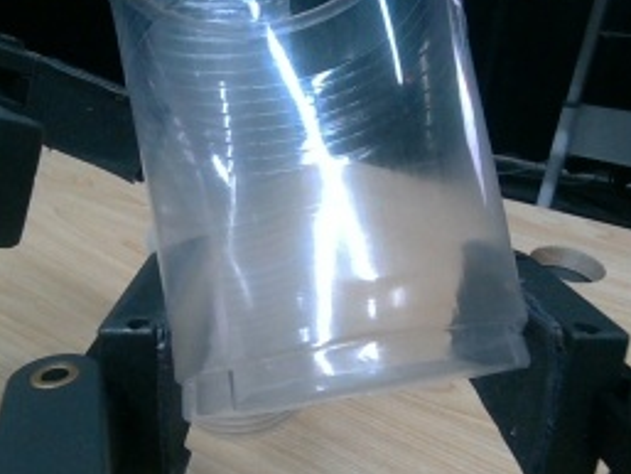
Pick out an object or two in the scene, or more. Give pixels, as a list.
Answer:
- single clear plastic cup (315, 195)

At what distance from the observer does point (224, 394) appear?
0.218 ft

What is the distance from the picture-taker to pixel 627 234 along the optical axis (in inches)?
17.15

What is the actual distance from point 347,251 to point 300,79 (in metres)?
0.023

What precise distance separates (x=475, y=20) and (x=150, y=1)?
5.380ft

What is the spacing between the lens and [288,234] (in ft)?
0.223

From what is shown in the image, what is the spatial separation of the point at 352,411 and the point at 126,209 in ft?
0.907

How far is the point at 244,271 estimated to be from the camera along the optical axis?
68 millimetres

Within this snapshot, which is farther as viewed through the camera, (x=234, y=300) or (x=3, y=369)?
(x=3, y=369)

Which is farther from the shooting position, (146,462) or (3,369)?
(3,369)

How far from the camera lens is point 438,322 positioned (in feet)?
0.223

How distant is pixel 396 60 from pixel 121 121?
102 mm

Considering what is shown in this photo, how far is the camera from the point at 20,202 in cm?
8.7

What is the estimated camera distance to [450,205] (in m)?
0.072

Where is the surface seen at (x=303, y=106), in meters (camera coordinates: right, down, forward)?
(-0.002, -0.017, 0.070)

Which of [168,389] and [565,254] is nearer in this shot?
[168,389]

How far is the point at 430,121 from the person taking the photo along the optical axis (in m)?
0.073

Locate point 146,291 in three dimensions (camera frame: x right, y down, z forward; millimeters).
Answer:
(-25, 8, 78)
